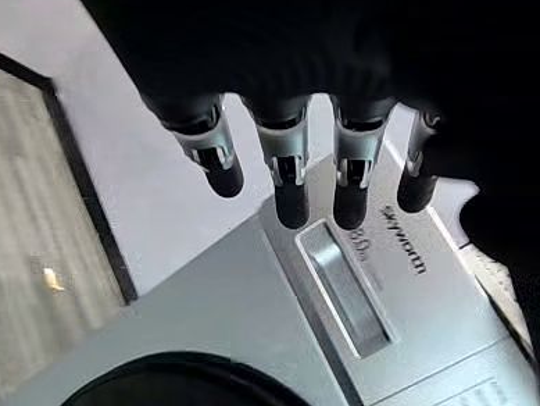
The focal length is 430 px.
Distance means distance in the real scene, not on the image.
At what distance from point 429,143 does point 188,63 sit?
0.143ft

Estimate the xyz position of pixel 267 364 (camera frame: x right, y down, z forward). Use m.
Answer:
(-0.004, 0.143, 0.372)

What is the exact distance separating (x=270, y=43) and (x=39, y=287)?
961 millimetres

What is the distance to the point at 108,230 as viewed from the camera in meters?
1.133

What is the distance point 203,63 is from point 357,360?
1.035 feet

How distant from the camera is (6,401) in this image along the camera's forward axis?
0.495 metres

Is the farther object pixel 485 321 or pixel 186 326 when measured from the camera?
pixel 186 326

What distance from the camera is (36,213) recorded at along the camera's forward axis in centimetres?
101.7

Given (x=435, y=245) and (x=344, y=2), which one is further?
(x=435, y=245)

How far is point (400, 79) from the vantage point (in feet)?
0.231

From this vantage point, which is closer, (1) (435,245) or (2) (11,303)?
(1) (435,245)

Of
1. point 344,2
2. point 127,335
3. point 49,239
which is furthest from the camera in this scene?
point 49,239

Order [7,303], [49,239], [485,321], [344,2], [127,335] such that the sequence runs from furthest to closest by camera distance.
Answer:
1. [49,239]
2. [7,303]
3. [127,335]
4. [485,321]
5. [344,2]

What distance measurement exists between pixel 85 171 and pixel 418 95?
1195 millimetres

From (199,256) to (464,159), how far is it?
0.378 metres

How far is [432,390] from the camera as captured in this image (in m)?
0.308

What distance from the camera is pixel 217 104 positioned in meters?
0.098

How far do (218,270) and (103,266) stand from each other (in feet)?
2.390

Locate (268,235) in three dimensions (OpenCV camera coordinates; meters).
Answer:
(-0.001, 0.030, 0.401)

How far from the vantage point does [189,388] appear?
0.383m

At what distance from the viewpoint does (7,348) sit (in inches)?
30.33

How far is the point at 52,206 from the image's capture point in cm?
106.3

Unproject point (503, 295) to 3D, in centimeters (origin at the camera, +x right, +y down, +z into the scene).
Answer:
(17.5, 6.8, 30.1)
